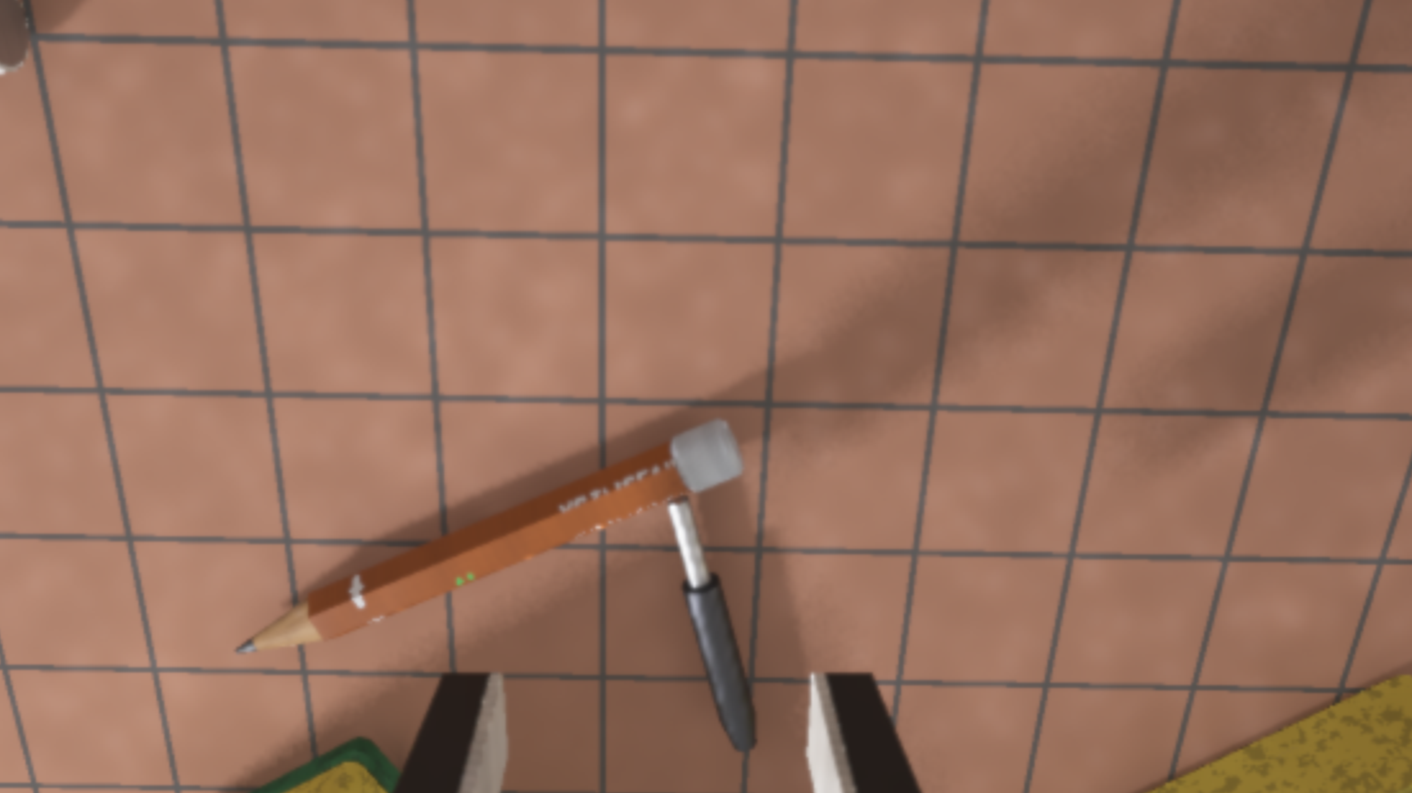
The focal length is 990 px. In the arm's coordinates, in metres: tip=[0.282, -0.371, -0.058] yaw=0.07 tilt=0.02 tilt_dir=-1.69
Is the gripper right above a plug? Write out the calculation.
Plug: at (714, 632)
Spot straight below the gripper: (658, 613)
Error right in the picture ≈ 0.010 m
Error up in the picture ≈ 0.001 m
Picture right, in the arm's axes = (cos(yaw), sin(yaw)) = (cos(0.07), sin(0.07)) = (0.998, 0.070)
Picture up, in the arm's axes = (-sin(yaw), cos(yaw)) = (-0.070, 0.998)
Move = error right × picture right + error up × picture up = 0.010 × (0.998, 0.070) + 0.001 × (-0.070, 0.998) = (0.010, 0.002) m
Target = tip + move = (0.282, -0.371) + (0.010, 0.002) = (0.292, -0.369) m
Length of the move = √(0.010² + 0.002²) = 0.010 m
Lined up (within 0.02 m)? 0.010 < 0.02, so yes
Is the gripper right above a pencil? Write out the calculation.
Pencil: at (509, 537)
Spot straight below the gripper: (658, 613)
Error right in the picture ≈ -0.026 m
Error up in the picture ≈ 0.022 m
Picture right, in the arm's axes = (cos(yaw), sin(yaw)) = (cos(0.07), sin(0.07)) = (0.998, 0.070)
Picture up, in the arm's axes = (-sin(yaw), cos(yaw)) = (-0.070, 0.998)
Move = error right × picture right + error up × picture up = -0.026 × (0.998, 0.070) + 0.022 × (-0.070, 0.998) = (-0.027, 0.020) m
Target = tip + move = (0.282, -0.371) + (-0.027, 0.020) = (0.255, -0.351) m
Length of the move = √((-0.027)² + 0.020²) = 0.034 m
Lined up (within 0.02 m)? 0.034 ≥ 0.02, so no
